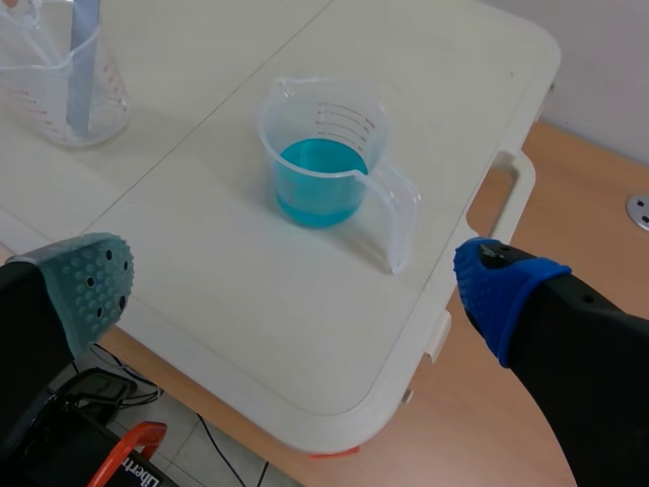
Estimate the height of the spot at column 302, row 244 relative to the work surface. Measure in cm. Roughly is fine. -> 0 centimeters
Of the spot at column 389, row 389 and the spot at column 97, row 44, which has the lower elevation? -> The spot at column 389, row 389
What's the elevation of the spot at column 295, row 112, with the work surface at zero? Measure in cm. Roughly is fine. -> 6 centimeters
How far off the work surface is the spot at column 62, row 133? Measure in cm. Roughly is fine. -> 3 centimeters
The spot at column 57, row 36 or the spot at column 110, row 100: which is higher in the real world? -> The spot at column 57, row 36
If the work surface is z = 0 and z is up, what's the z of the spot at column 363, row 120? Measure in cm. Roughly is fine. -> 7 centimeters
